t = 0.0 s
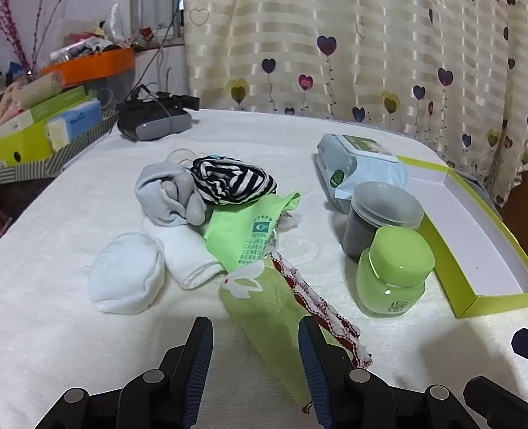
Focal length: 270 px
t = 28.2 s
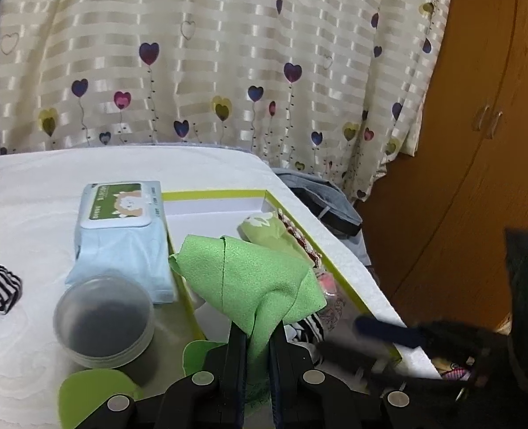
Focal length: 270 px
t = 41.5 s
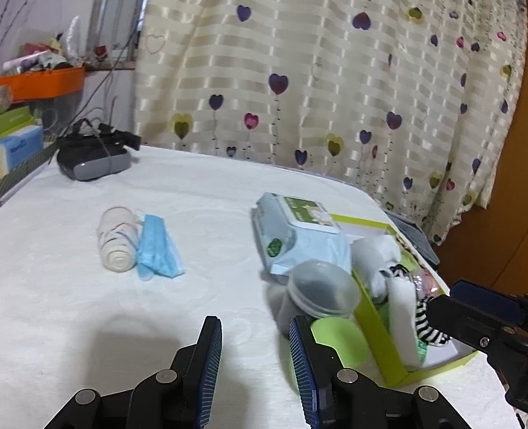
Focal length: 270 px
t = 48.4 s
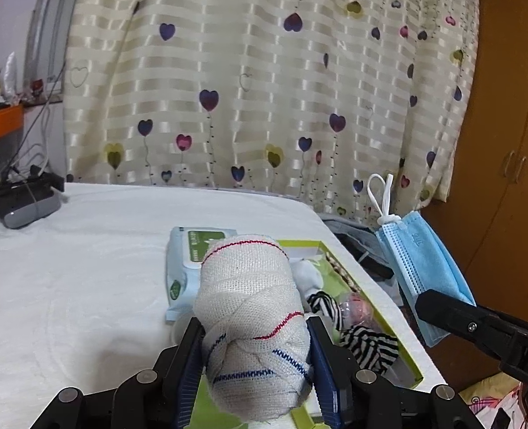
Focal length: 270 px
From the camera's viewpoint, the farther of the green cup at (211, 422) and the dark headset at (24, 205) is the dark headset.
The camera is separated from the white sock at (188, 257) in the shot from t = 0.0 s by 0.206 meters.
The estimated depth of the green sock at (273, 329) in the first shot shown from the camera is 0.155 meters.
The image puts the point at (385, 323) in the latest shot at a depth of 0.298 meters.
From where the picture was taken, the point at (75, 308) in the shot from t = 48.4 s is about 0.252 meters away.
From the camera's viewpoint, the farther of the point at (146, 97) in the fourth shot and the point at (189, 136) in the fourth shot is the point at (189, 136) in the fourth shot.
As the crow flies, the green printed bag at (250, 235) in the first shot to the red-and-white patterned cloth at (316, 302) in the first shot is 0.091 meters.
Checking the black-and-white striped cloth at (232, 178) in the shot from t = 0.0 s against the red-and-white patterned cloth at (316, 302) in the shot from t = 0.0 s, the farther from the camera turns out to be the black-and-white striped cloth.
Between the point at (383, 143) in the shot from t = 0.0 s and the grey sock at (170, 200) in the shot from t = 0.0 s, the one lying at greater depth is the point at (383, 143) in the shot from t = 0.0 s.
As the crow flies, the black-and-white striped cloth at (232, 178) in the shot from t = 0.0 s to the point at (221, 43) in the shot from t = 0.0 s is 0.589 meters.
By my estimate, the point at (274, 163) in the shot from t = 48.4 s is 0.855 meters from the camera.
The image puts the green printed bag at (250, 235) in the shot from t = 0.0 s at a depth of 0.229 meters.
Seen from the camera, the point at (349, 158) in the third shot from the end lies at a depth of 1.004 meters.
